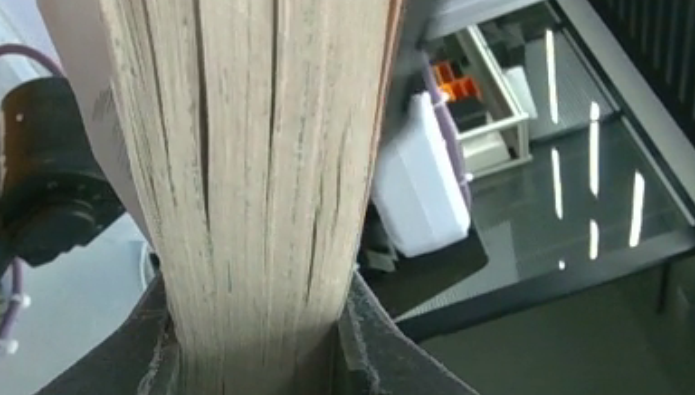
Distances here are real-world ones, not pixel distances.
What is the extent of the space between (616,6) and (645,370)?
2269 mm

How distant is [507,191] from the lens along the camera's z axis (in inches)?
190.43

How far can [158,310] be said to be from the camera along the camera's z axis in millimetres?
111

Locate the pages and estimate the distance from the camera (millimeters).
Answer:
(266, 67), 84 millimeters

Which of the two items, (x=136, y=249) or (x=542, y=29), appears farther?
(x=542, y=29)

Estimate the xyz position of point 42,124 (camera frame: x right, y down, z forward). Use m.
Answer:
(-0.160, -0.039, 0.396)

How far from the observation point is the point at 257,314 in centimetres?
10.2

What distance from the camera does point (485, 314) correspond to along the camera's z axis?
14.608ft

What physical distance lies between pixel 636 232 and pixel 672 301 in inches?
16.52

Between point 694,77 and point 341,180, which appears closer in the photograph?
point 341,180

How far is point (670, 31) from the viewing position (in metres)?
4.61

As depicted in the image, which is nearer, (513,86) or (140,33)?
(140,33)

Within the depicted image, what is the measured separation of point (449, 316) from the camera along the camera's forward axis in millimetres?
4489

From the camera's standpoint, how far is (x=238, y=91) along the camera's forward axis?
0.277ft

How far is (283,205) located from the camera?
0.306ft

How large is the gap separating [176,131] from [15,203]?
1.123ft

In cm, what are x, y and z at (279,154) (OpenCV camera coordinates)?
(-0.8, -0.5, 9.0)
